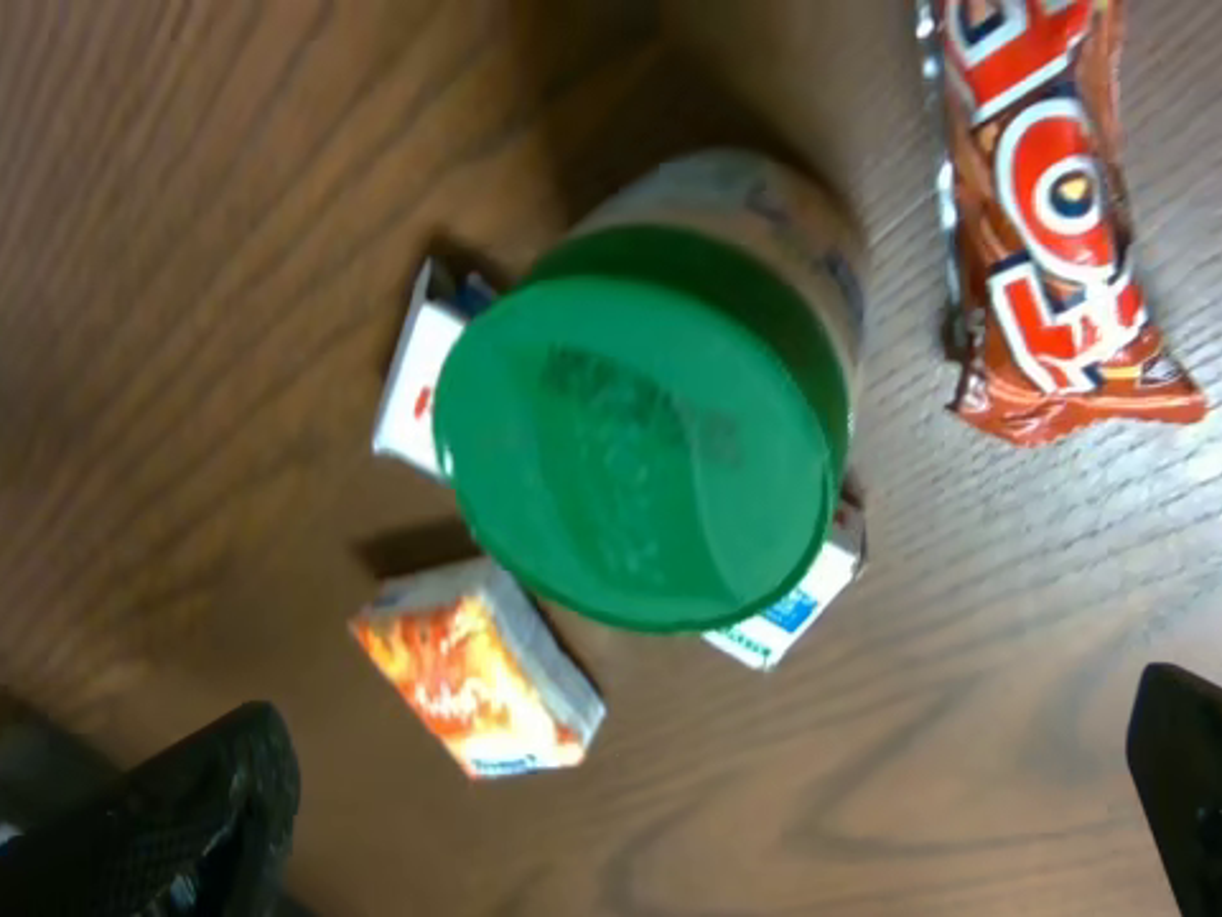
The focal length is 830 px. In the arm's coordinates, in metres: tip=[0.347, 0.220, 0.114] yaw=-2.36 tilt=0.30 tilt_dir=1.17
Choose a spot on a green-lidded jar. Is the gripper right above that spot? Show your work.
Green-lidded jar: pixel (642, 421)
Going straight down, the gripper lands at: (760, 562)
Error right in the image ≈ -0.018 m
Error up in the image ≈ 0.022 m
Image right, in the arm's axes = (cos(yaw), sin(yaw)) = (cos(-2.36), sin(-2.36)) = (-0.710, -0.704)
Image up, in the arm's axes = (-sin(yaw), cos(yaw)) = (0.704, -0.710)
Move = error right × image right + error up × image up = -0.018 × (-0.710, -0.704) + 0.022 × (0.704, -0.710) = (0.028, -0.003) m
Target = tip + move = (0.347, 0.220) + (0.028, -0.003) = (0.375, 0.217) m
Distance to move = √(0.028² + (-0.003)²) = 0.028 m
Lined up (within 0.02 m)? 0.028 ≥ 0.02, so no
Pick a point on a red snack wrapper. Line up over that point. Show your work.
Red snack wrapper: pixel (1052, 217)
Going straight down, the gripper lands at: (760, 562)
Error right in the image ≈ 0.037 m
Error up in the image ≈ 0.042 m
Image right, in the arm's axes = (cos(yaw), sin(yaw)) = (cos(-2.36), sin(-2.36)) = (-0.710, -0.704)
Image up, in the arm's axes = (-sin(yaw), cos(yaw)) = (0.704, -0.710)
Move = error right × image right + error up × image up = 0.037 × (-0.710, -0.704) + 0.042 × (0.704, -0.710) = (0.003, -0.056) m
Target = tip + move = (0.347, 0.220) + (0.003, -0.056) = (0.350, 0.164) m
Distance to move = √(0.003² + (-0.056)²) = 0.056 m
Lined up before moving (within 0.02 m)? 0.056 ≥ 0.02, so no
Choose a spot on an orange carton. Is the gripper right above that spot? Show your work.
Orange carton: pixel (477, 668)
Going straight down, the gripper lands at: (760, 562)
Error right in the image ≈ -0.094 m
Error up in the image ≈ -0.104 m
Image right, in the arm's axes = (cos(yaw), sin(yaw)) = (cos(-2.36), sin(-2.36)) = (-0.710, -0.704)
Image up, in the arm's axes = (-sin(yaw), cos(yaw)) = (0.704, -0.710)
Move = error right × image right + error up × image up = -0.094 × (-0.710, -0.704) + (-0.104) × (0.704, -0.710) = (-0.006, 0.140) m
Target = tip + move = (0.347, 0.220) + (-0.006, 0.140) = (0.341, 0.360) m
Distance to move = √((-0.006)² + 0.140²) = 0.140 m
Lined up (within 0.02 m)? 0.140 ≥ 0.02, so no
